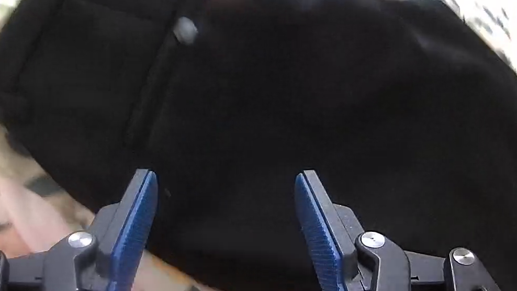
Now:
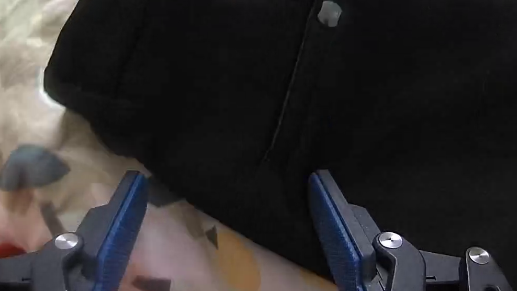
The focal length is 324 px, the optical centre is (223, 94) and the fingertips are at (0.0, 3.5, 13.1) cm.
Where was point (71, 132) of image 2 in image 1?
out of view
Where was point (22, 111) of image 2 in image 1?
out of view
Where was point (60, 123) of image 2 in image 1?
out of view
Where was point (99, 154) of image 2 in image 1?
[6, 154]
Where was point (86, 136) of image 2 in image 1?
out of view
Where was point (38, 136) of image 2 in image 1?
out of view
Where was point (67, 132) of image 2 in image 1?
out of view
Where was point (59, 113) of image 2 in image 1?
out of view
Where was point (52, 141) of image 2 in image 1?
out of view
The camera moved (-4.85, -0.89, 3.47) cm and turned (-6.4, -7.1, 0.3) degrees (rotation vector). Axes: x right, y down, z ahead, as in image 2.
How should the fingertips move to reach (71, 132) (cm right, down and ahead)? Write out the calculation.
In image 1: out of view, so can't triangulate
Depth ≈ 14.0 cm
Right of the camera ≈ -7.2 cm
Down from the camera ≈ 1.8 cm
From the fingertips = (right, down, depth) − fingertips = (-7.2, 1.8, 14.0) − (0.0, 3.5, 13.1) = (-7.2, -1.7, 0.9) cm
Between the fingers? no
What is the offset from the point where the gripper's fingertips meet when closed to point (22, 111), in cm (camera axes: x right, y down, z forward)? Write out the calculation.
In image 1: out of view, so can't triangulate
Depth ≈ 14.6 cm
Right of the camera ≈ -10.5 cm
Down from the camera ≈ 0.9 cm
From the fingertips = (right, down, depth) − fingertips = (-10.5, 0.9, 14.6) − (0.0, 3.5, 13.1) = (-10.5, -2.6, 1.5) cm
Between the fingers? no
